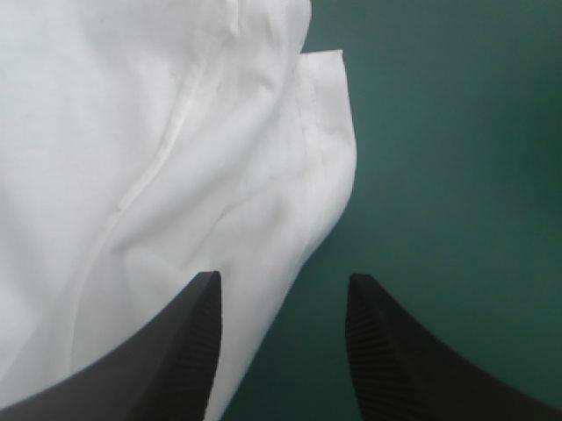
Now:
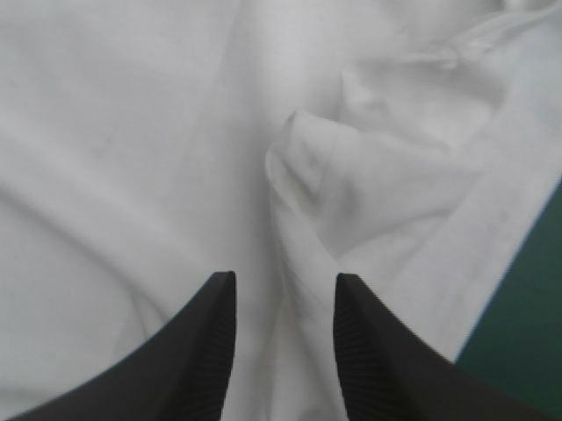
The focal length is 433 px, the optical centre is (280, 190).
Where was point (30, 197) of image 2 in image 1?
out of view
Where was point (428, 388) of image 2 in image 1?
on the gripper
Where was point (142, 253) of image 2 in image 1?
out of view
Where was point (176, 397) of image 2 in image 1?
on the gripper
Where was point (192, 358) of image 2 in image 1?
on the gripper
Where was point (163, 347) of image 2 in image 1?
on the gripper
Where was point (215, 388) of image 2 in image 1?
on the gripper
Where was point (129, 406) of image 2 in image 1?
on the gripper
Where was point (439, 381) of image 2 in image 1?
on the gripper
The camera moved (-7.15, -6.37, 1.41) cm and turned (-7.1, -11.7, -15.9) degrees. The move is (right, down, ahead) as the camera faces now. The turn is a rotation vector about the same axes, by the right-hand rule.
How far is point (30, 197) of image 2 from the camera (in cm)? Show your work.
In image 1: out of view, so can't triangulate
Depth: about 19.3 cm
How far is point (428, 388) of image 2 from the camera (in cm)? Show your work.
In image 1: it moves with the camera, so can't triangulate
Depth: about 6.8 cm
